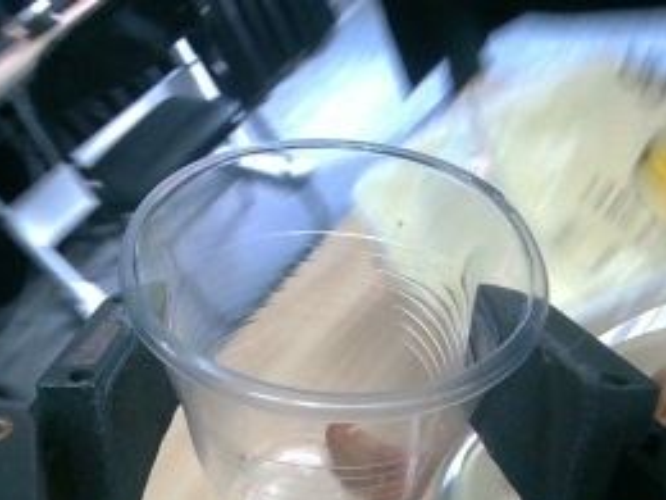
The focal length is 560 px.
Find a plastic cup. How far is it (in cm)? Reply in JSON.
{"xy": [316, 250], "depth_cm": 13.1}
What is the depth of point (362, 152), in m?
0.113
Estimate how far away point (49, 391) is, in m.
0.072
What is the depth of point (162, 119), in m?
1.431
